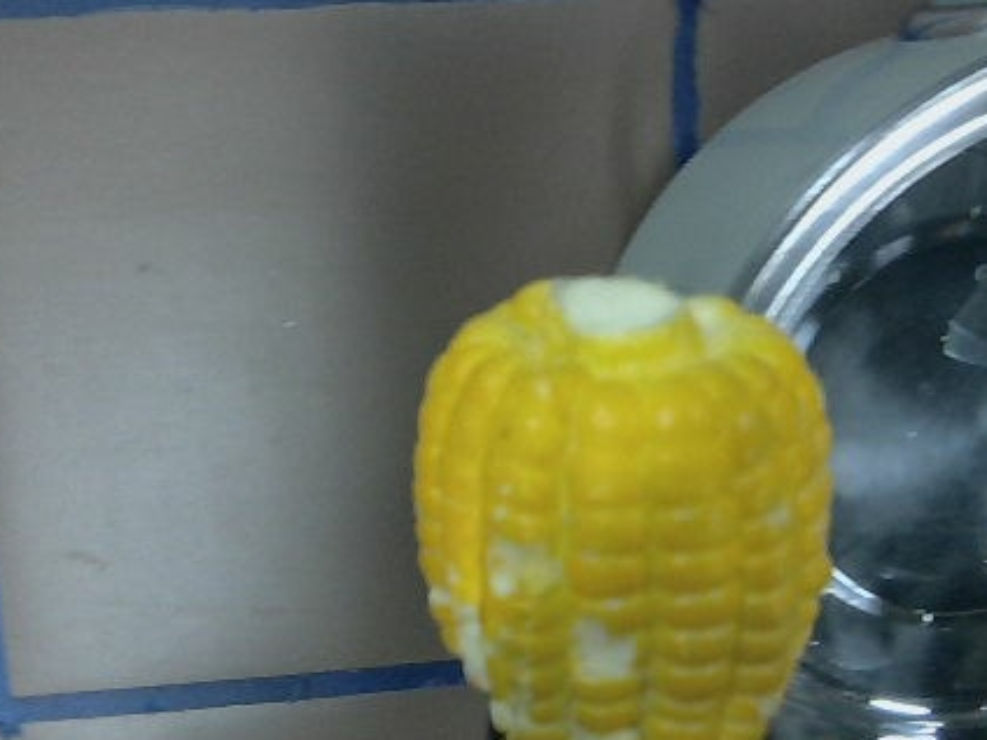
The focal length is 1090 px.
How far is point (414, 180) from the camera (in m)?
0.31
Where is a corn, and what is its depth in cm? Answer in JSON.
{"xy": [626, 442], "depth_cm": 11.2}
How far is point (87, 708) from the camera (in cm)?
33.8
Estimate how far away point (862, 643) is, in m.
0.33
